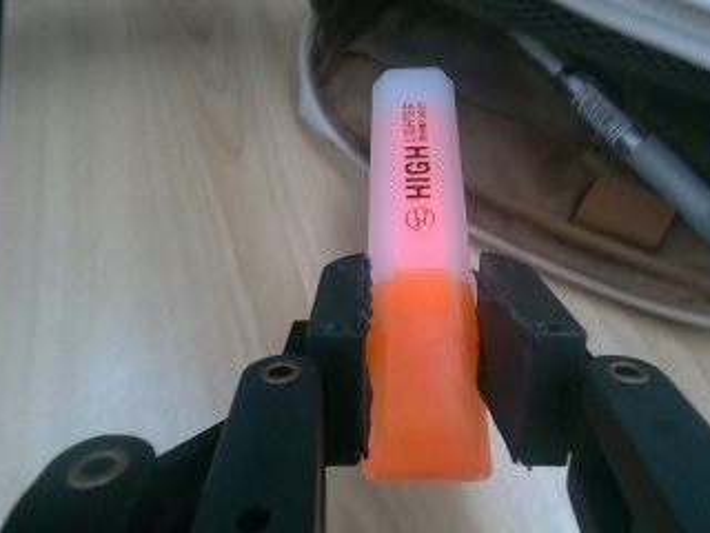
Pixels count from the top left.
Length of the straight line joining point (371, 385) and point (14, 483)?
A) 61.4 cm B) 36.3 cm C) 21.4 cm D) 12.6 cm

D

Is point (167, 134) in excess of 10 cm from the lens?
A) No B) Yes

B

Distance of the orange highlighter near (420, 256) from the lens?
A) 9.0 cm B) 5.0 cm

A

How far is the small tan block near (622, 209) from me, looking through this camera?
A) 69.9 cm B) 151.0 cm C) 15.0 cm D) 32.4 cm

C

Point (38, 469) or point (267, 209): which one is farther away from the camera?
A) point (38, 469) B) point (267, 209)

B

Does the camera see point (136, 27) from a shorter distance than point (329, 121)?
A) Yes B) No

B

